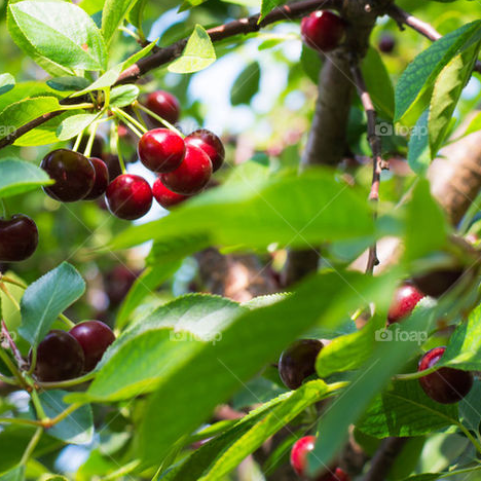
<question>I'd like the distance from the camera to the red cherry at (444, 379).
[A] 0.597 metres [B] 0.420 metres</question>
<answer>B</answer>
<question>how wide the red cherry at (444, 379) is?</question>
<answer>0.021 metres</answer>
